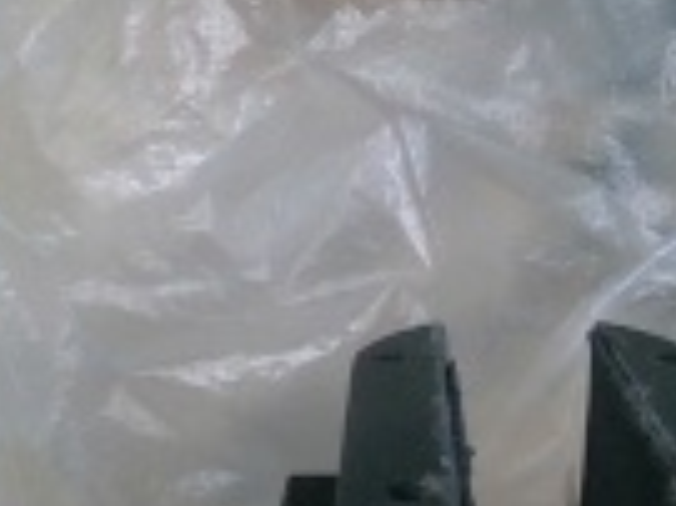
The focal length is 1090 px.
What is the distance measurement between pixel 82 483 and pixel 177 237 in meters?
0.032

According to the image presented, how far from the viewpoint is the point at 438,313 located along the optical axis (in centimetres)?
13.4

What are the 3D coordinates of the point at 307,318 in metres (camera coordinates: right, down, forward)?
(-0.003, 0.008, 0.134)

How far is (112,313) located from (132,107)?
0.093ft

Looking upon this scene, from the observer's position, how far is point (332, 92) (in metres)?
0.144

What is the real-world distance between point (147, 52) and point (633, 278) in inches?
2.74

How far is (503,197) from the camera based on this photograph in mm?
137

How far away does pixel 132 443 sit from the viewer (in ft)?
0.417

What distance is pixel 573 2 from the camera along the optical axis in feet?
0.467

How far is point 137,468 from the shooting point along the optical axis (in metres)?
0.126

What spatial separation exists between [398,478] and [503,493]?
1.95 inches

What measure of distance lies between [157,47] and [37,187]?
0.97 inches

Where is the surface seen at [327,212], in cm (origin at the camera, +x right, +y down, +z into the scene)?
(-0.1, -0.5, 13.9)

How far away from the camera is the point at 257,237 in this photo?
138 mm

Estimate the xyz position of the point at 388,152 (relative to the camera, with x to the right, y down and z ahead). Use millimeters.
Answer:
(7, -13, 141)

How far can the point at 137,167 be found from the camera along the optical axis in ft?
0.464

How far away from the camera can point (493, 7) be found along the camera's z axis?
0.473ft
